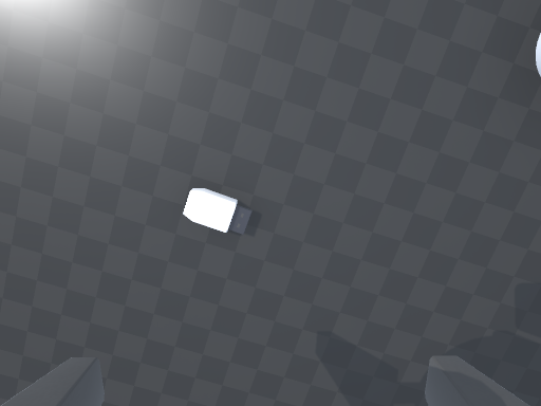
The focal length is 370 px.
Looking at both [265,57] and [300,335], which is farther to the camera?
[300,335]

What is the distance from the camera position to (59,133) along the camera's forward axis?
19.9 cm

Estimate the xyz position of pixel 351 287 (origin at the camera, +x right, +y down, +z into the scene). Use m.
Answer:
(0.048, 0.049, 0.219)

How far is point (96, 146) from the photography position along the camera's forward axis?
0.658 ft

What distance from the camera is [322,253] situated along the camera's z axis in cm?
21.4

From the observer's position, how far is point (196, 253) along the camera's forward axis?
215mm

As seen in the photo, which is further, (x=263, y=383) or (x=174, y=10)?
(x=263, y=383)

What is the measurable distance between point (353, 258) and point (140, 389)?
0.158 meters

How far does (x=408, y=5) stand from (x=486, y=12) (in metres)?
0.039

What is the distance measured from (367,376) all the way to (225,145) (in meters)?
0.167

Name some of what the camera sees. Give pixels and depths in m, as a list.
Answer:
- plug (216, 210): 0.198 m

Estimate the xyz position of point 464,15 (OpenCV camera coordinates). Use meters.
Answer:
(0.096, -0.093, 0.185)

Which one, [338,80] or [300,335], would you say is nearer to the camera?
[338,80]

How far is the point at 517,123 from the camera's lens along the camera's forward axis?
0.645 ft

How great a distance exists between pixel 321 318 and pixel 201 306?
2.86 inches

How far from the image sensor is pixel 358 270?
0.217 m

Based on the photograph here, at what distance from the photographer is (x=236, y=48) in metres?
0.189

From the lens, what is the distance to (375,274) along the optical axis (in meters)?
0.217
